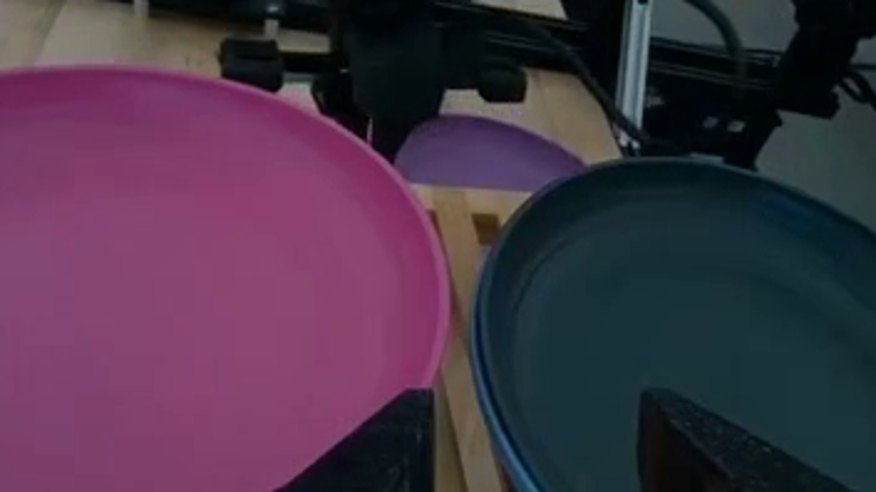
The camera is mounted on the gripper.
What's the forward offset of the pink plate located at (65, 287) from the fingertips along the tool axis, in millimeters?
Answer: 122 millimeters
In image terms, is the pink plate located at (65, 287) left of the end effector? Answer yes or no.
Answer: yes
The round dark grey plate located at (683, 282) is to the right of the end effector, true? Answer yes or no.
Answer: yes
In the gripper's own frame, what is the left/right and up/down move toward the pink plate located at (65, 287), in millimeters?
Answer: 130 millimeters left, 22 millimeters down
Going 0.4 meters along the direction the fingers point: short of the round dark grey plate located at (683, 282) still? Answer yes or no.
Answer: no
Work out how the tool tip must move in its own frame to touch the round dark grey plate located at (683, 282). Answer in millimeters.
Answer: 62 millimeters right, 37 millimeters down, 172 millimeters forward
